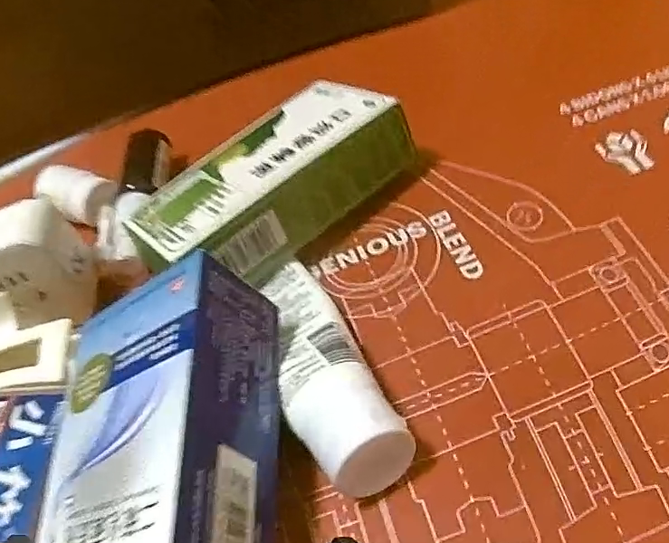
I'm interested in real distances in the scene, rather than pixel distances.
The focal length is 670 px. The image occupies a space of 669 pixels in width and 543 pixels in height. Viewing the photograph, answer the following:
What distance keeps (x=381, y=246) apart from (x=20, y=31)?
237 millimetres

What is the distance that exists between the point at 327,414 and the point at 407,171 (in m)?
0.138

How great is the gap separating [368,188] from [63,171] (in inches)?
6.44

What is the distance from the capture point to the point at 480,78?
1.092 ft

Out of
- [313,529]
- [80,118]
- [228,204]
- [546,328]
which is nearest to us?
[313,529]

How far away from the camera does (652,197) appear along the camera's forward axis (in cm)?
25.5

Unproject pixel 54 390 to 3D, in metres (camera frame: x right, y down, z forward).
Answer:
(-0.101, 0.042, 0.229)

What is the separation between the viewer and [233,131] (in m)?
0.358

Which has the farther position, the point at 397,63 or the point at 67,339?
the point at 397,63

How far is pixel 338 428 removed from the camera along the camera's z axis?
193 millimetres

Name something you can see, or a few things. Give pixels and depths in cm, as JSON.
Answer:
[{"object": "blue-and-white box", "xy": [164, 432], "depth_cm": 17.0}, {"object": "green box", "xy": [272, 179], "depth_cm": 25.6}, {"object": "white tube", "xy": [339, 395], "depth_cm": 20.0}]

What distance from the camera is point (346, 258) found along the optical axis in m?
0.274

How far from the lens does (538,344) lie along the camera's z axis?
0.227 meters

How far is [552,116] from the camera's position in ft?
0.985

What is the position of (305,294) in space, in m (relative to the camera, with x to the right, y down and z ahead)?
(-0.011, 0.009, 0.253)

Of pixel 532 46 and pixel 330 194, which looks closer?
pixel 330 194

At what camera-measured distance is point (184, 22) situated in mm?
359

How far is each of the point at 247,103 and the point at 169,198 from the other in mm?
119
